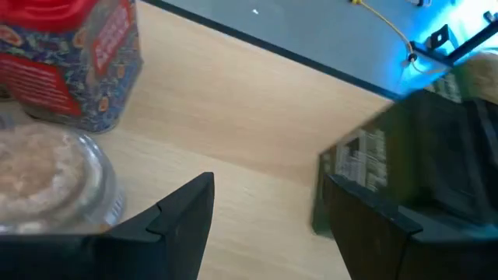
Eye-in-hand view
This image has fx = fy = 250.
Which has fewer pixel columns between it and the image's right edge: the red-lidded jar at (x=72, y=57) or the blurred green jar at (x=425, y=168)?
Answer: the blurred green jar
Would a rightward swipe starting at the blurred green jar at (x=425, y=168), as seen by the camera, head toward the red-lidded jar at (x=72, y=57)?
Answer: no
